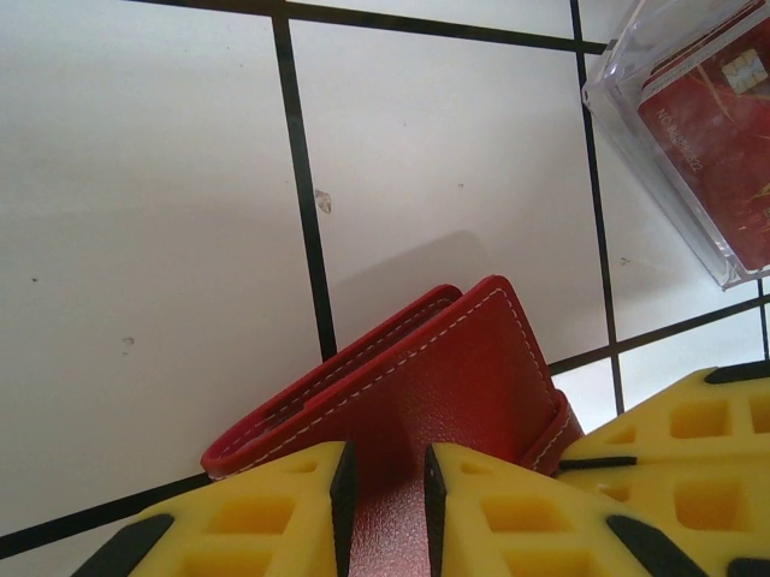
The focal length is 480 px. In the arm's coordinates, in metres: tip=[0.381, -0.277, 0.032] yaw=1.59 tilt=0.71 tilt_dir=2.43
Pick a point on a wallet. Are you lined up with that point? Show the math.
Wallet: at (445, 373)
Where the gripper would land if lowered straight down: (381, 459)
Offset right in the picture ~ 0.015 m
Offset up in the picture ~ 0.018 m
Picture right, in the arm's axes = (cos(yaw), sin(yaw)) = (cos(1.59), sin(1.59)) = (-0.019, 1.000)
Picture up, in the arm's axes = (-sin(yaw), cos(yaw)) = (-1.000, -0.019)
Move = offset right * picture right + offset up * picture up = 0.015 * (-0.019, 1.000) + 0.018 * (-1.000, -0.019) = (-0.018, 0.015) m
New position = tip + move = (0.381, -0.277) + (-0.018, 0.015) = (0.363, -0.262) m
Distance to move = sqrt((-0.018)**2 + 0.015**2) = 0.023 m
Lined up (within 0.02 m)? 0.023 >= 0.02, so no
